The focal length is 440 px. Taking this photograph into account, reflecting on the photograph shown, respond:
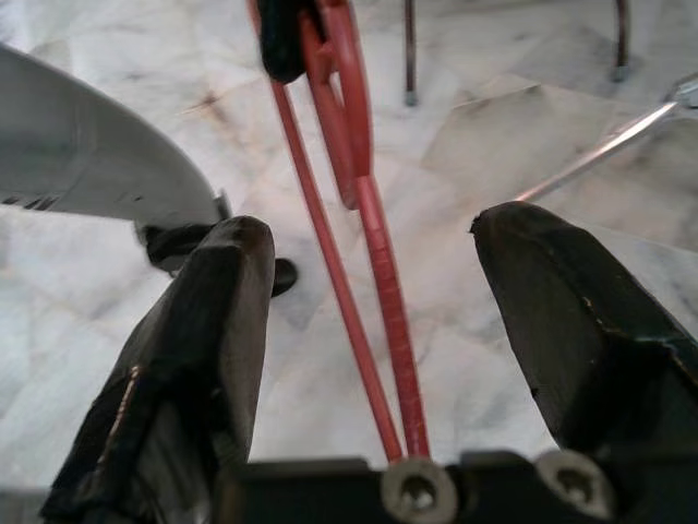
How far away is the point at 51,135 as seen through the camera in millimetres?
286

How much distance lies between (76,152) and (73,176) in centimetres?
1.9

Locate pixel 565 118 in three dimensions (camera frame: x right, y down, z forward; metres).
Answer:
(0.465, -0.297, 0.932)

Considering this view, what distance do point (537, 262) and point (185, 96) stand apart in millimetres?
1106

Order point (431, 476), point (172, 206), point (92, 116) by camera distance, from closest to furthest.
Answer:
point (431, 476), point (92, 116), point (172, 206)

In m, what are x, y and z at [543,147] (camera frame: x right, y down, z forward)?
(0.408, -0.228, 0.910)

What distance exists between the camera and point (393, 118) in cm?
96.9

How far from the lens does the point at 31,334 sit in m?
0.85

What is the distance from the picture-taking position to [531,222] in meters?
0.08

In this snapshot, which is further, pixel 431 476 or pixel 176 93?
pixel 176 93

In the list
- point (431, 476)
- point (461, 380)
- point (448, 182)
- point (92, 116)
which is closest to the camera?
point (431, 476)

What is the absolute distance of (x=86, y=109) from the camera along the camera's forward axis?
30.8 centimetres

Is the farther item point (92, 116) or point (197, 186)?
point (197, 186)

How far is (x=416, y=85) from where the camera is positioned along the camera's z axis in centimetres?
99.7

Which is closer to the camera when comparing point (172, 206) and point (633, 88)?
point (172, 206)

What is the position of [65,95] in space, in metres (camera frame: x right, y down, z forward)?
(-0.190, -0.110, 0.296)

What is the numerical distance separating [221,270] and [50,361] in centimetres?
95.4

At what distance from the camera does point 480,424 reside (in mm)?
722

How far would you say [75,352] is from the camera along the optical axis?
0.84 meters

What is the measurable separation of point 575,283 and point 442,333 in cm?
74.2

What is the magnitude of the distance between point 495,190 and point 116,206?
2.372ft

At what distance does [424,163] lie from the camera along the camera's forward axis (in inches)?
36.16
